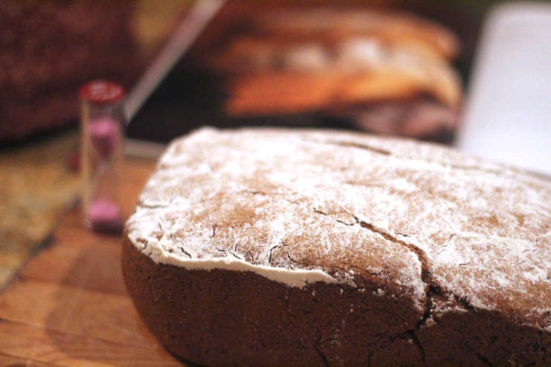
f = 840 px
**Question:** Does the width of the hourglass @ (x=103, y=155) exceed 1 cm?
[A] Yes
[B] No
**Answer:** A

**Question:** Could you tell me how long the hourglass @ (x=103, y=155) is in the real world?
[A] 18 cm
[B] 8 cm
**Answer:** B

**Question:** From the camera, how far is the hourglass @ (x=103, y=155)?
[A] 27 cm
[B] 47 cm
**Answer:** B

